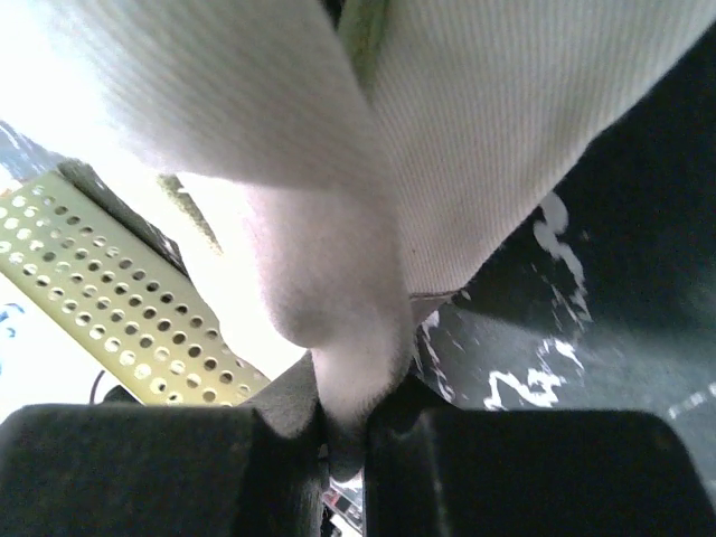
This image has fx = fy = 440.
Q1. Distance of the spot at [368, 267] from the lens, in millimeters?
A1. Close to 75 mm.

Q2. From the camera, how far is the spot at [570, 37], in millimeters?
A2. I'd estimate 60 mm.

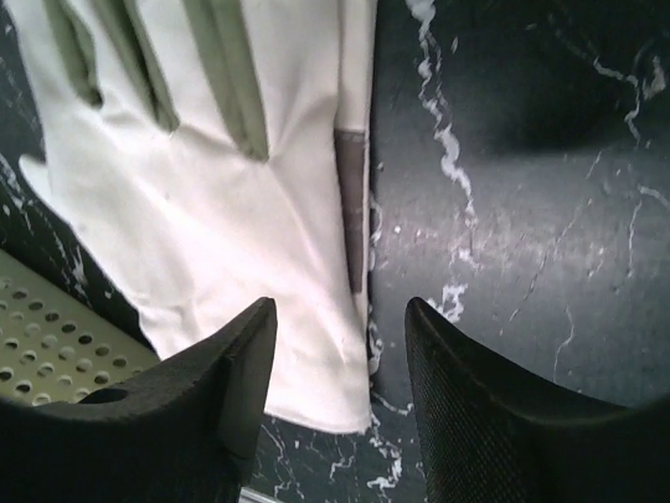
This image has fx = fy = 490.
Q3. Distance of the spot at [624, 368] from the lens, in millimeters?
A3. Close to 182 mm.

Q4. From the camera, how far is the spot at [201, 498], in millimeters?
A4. I'd estimate 76 mm.

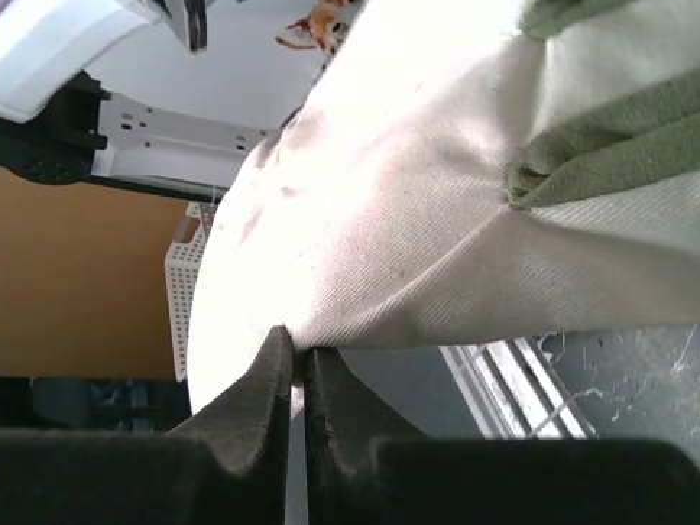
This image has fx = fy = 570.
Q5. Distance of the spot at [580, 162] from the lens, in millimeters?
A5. Close to 106 mm.

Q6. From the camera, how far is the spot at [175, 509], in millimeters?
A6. I'd estimate 30 mm.

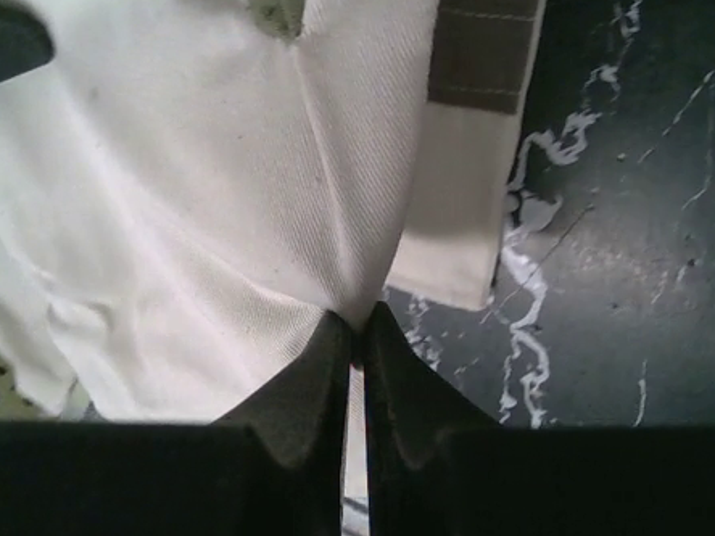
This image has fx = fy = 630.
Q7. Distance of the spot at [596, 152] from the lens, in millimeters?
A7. Close to 224 mm.

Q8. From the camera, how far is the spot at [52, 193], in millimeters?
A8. I'd estimate 166 mm.

